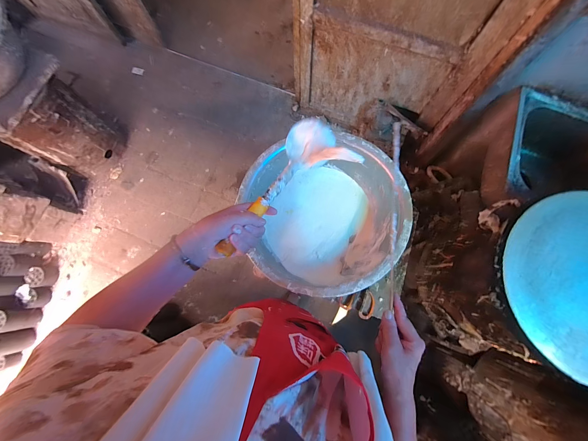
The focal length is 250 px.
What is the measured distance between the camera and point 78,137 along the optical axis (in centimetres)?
127.9

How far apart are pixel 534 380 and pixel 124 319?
3.479 ft

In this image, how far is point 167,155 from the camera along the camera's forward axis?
153.5cm

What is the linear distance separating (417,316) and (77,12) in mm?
2878

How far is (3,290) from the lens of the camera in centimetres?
125.8

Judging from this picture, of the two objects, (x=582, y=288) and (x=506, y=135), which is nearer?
(x=582, y=288)

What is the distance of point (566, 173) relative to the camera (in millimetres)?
886

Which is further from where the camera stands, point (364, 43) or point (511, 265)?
point (364, 43)

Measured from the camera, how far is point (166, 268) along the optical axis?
13.94 inches

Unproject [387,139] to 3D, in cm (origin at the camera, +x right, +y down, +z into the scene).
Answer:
(48.7, -42.3, 131.9)

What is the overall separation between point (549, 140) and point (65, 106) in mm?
2019

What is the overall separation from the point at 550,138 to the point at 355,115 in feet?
2.704

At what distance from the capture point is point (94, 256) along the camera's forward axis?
4.798ft

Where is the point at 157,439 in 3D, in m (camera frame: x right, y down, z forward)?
(-0.078, 0.126, 0.145)

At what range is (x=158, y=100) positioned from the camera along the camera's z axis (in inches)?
65.90

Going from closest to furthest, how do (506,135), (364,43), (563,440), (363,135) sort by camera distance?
(563,440), (506,135), (364,43), (363,135)

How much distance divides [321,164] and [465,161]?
0.755 m

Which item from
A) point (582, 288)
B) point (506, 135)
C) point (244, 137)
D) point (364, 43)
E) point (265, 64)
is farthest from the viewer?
point (265, 64)

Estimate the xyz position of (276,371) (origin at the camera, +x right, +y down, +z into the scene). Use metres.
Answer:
(-0.017, 0.153, 0.256)

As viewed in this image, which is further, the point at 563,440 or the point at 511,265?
the point at 563,440

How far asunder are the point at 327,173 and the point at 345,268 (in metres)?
0.343

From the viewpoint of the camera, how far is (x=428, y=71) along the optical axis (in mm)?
1023

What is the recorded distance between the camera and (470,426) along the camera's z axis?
2.924 feet
